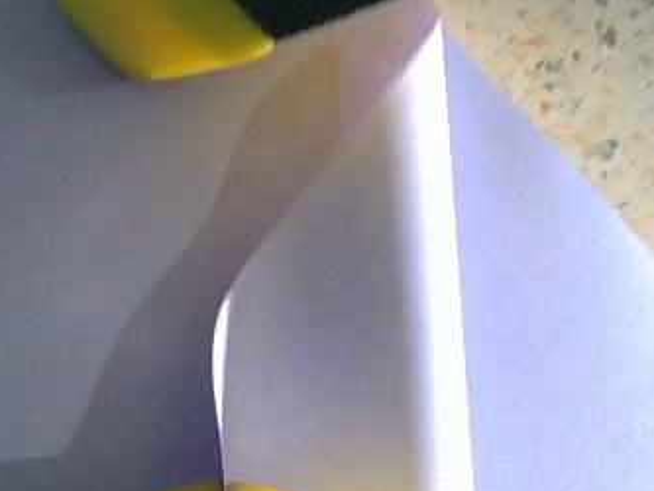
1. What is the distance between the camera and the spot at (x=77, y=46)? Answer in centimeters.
About 10.4 centimetres
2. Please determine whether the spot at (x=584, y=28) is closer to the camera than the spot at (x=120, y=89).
No
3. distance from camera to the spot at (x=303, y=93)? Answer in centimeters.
About 11.1 centimetres
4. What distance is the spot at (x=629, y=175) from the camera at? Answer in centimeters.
About 12.3 centimetres
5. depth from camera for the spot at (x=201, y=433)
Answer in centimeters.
About 10.0 centimetres
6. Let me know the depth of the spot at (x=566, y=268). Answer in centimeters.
About 11.7 centimetres
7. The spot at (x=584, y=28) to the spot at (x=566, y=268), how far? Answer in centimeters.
About 3.9 centimetres
